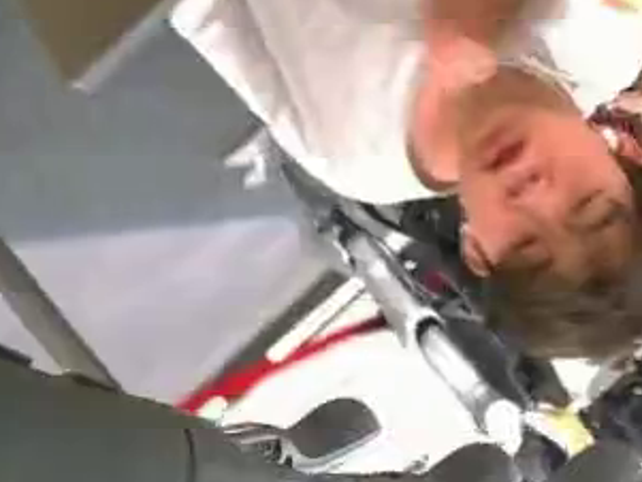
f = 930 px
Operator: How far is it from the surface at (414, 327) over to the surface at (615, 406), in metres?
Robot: Around 0.50 m.
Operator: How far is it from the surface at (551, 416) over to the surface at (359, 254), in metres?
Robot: Around 0.57 m.
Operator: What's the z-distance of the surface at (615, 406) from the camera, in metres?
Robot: The depth is 2.07 m.
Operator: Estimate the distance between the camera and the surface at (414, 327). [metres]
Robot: About 2.08 m from the camera.
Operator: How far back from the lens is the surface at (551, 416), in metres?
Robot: Approximately 2.03 m.
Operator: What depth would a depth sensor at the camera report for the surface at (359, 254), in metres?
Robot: About 2.11 m from the camera.
